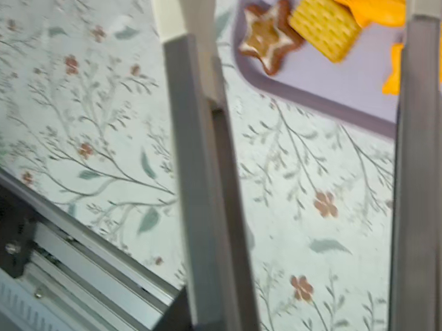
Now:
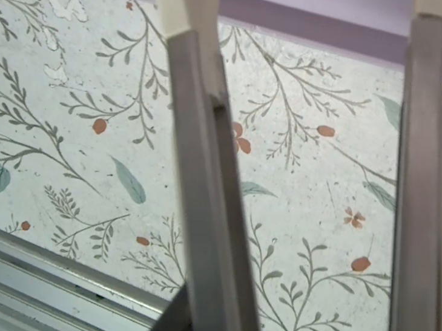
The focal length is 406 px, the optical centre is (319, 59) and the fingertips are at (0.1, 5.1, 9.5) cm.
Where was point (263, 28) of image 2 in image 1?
[356, 126]
